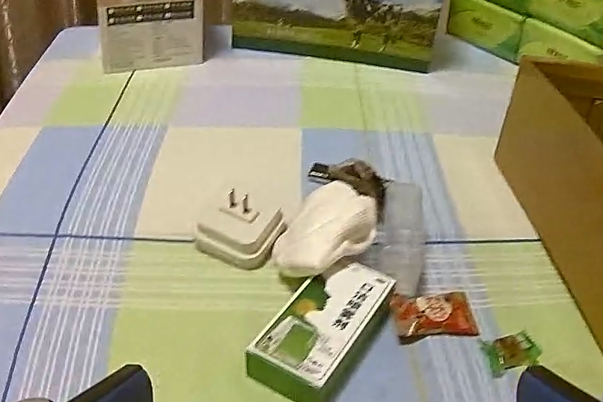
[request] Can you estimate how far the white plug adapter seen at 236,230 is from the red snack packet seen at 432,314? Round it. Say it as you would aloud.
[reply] six inches
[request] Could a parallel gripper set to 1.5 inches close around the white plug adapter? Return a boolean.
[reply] false
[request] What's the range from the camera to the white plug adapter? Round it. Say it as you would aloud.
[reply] seventeen inches
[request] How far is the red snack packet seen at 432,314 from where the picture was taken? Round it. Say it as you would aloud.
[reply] sixteen inches
